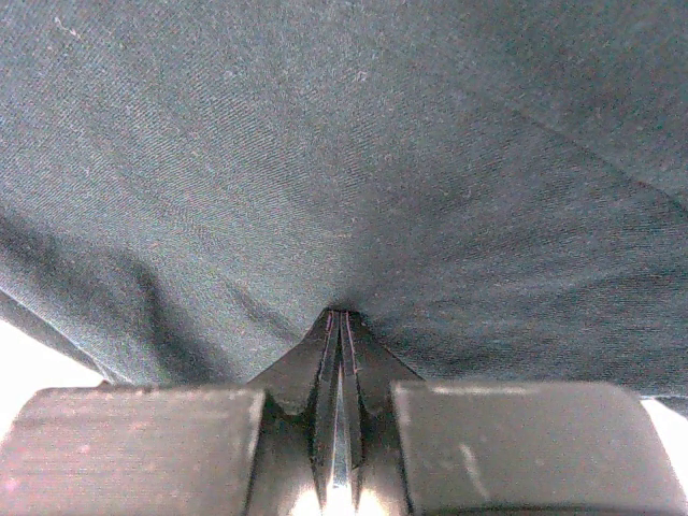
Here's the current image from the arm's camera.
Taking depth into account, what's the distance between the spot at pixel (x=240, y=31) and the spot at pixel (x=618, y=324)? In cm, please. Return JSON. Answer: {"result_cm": 11.0}
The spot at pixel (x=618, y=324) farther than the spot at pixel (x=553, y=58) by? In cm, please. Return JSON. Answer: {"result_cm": 3.9}
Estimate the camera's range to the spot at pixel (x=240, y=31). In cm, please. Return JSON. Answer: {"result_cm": 7.7}
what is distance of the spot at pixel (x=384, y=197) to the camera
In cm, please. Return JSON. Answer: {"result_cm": 9.5}
